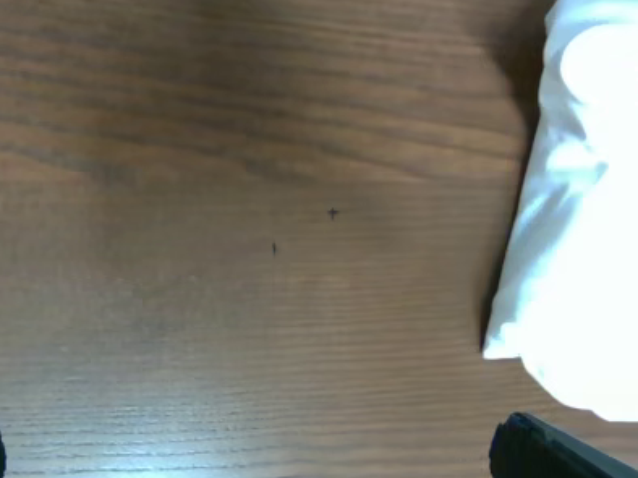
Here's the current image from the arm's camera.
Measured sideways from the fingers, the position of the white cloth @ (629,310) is 20.6 centimeters to the right.
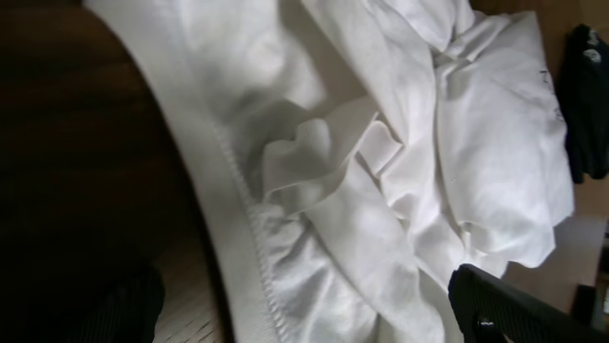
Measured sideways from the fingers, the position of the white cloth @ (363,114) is 2.3 centimeters to the right.
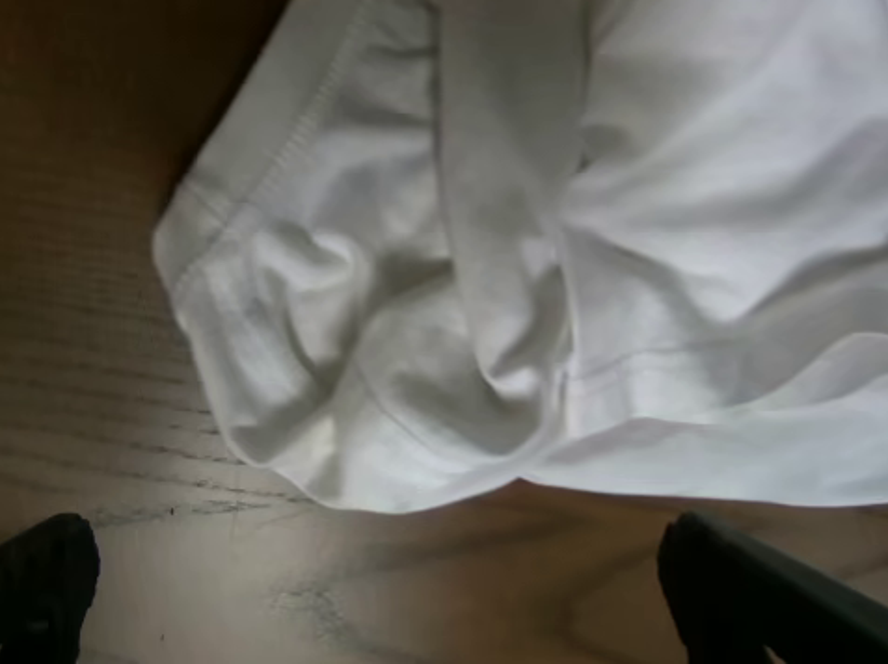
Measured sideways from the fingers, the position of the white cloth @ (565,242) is 5.8 centimeters to the right.
